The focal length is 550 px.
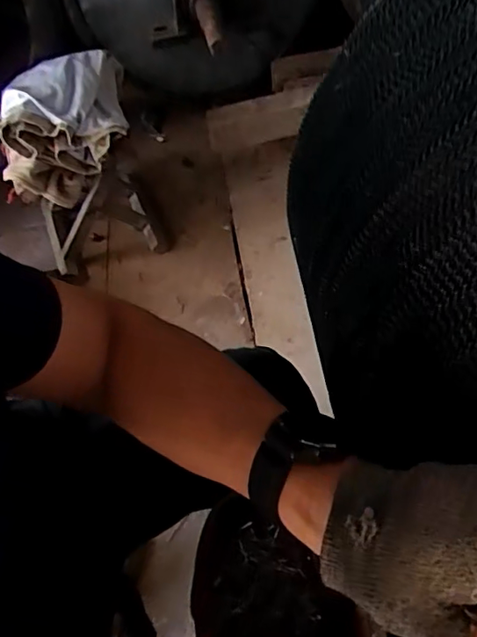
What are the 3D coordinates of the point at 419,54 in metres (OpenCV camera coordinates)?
(0.156, -0.226, 0.478)

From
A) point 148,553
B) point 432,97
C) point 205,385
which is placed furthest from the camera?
point 148,553

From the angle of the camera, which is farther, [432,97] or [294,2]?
[294,2]

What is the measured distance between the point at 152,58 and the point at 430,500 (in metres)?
1.322

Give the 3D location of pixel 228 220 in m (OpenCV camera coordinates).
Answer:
(-0.022, -0.232, 1.339)

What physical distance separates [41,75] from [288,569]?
100.0 centimetres

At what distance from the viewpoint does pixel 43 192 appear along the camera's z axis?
104.4 centimetres

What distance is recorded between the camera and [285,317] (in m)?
1.151

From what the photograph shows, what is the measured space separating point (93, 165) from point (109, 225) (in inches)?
11.13

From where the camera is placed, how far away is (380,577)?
0.842ft

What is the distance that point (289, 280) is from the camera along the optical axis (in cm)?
119.0

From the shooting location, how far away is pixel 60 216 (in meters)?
1.409

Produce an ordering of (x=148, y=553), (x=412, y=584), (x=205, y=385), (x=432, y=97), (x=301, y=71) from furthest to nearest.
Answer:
(x=301, y=71)
(x=148, y=553)
(x=432, y=97)
(x=205, y=385)
(x=412, y=584)

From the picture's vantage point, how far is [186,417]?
36.4cm

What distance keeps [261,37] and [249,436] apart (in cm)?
123.7

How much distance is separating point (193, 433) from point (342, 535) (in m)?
0.124

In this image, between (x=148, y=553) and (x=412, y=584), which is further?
(x=148, y=553)

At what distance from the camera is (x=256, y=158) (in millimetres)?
1427

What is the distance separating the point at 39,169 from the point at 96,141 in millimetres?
119

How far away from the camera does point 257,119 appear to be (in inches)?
49.36

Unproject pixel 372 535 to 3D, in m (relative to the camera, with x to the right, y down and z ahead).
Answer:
(0.065, 0.104, 0.259)

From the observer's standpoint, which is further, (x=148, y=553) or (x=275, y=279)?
(x=275, y=279)

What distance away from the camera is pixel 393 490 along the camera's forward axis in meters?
0.279
